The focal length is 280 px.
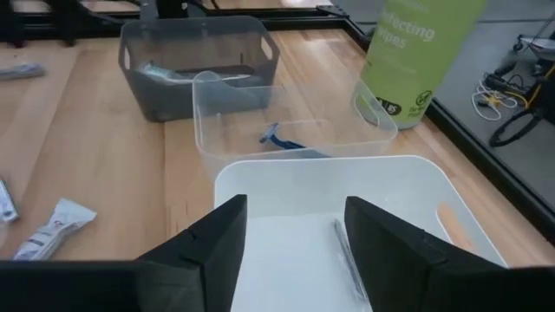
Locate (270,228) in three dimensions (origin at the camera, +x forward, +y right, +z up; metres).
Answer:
(0.277, -0.005, -0.069)

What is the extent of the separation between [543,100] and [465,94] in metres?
0.44

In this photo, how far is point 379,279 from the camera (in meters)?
0.08

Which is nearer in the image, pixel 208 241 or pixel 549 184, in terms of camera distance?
pixel 208 241

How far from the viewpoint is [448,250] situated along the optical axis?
0.07 m

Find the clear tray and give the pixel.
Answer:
(208,130)

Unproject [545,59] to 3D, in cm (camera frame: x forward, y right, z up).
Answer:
(219.8, 212.3, 77.6)

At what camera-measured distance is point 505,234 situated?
0.979 feet

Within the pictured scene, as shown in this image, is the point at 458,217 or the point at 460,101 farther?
the point at 460,101

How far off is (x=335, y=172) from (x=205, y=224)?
19.0cm

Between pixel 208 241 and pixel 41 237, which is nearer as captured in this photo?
pixel 208 241

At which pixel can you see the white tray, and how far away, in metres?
[408, 186], 0.268 metres

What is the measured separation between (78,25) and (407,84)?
55.7cm

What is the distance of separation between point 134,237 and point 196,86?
0.541 ft

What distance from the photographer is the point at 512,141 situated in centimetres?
160.0

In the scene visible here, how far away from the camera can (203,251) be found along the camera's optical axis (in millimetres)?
63

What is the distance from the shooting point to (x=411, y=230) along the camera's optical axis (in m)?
0.07

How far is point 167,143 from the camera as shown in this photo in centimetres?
35.0

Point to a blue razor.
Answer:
(284, 144)

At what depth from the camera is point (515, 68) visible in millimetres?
2305
